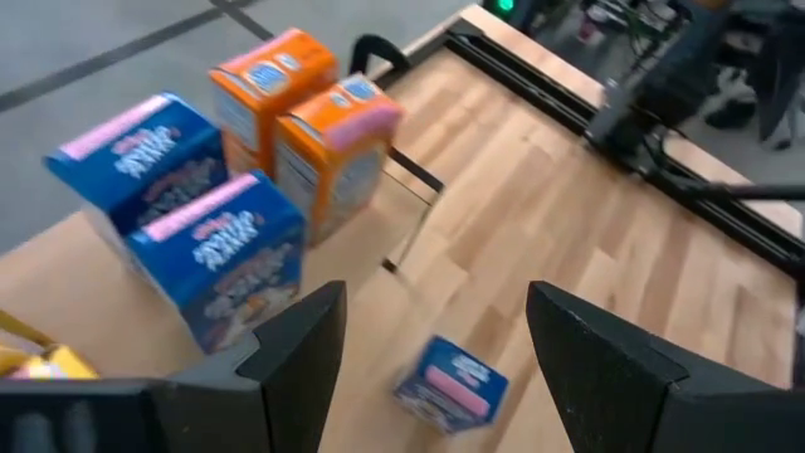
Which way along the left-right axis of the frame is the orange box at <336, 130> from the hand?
left
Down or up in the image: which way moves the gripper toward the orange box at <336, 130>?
up
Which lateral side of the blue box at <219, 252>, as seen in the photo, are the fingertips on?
right
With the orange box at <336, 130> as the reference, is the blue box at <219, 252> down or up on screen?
down
